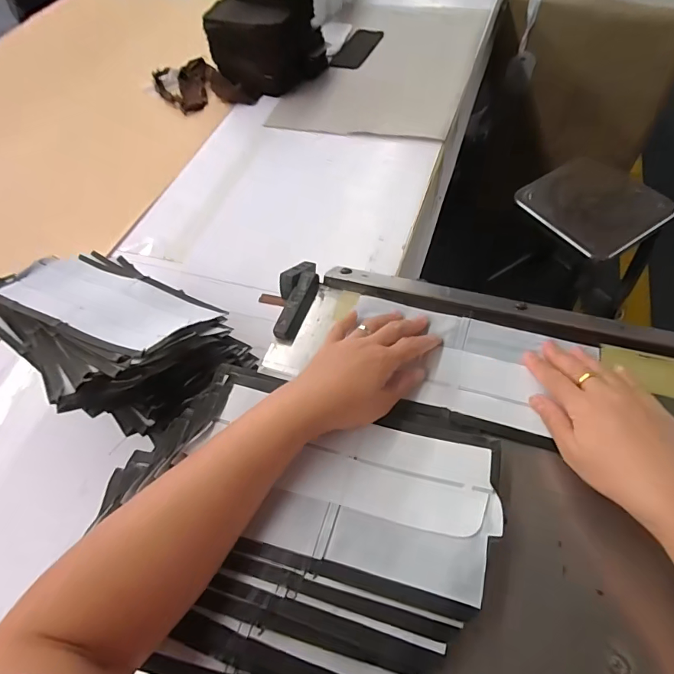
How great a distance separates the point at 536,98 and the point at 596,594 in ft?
4.449

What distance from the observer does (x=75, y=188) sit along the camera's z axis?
1.751 meters

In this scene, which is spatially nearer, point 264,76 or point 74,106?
point 264,76

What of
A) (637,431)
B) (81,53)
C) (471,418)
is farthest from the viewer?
(81,53)

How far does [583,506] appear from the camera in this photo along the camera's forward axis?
0.309 m

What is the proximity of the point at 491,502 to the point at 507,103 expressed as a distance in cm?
132.6

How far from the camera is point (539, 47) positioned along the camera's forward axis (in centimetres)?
113.6

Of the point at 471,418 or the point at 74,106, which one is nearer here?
the point at 471,418

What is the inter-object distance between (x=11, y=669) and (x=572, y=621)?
33.0 cm

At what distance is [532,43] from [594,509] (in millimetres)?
1303

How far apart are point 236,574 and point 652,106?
4.857ft

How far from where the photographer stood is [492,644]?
27.8cm

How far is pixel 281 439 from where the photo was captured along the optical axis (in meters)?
0.302

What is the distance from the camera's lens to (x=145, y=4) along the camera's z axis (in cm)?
168.5

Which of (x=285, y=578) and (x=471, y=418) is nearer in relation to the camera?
(x=285, y=578)

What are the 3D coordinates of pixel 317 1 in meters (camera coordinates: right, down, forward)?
(-0.043, -0.788, 0.986)

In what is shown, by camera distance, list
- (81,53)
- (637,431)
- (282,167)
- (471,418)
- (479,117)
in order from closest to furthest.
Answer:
(637,431) < (471,418) < (282,167) < (479,117) < (81,53)

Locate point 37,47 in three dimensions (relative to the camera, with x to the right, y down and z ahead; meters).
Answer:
(-0.985, -0.955, 1.437)

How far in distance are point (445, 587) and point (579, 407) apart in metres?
0.161

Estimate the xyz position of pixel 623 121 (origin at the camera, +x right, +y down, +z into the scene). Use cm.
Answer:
(82.4, -61.9, 116.7)

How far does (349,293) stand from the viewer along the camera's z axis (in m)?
0.442

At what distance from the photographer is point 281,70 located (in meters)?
0.823

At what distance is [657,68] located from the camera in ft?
3.453
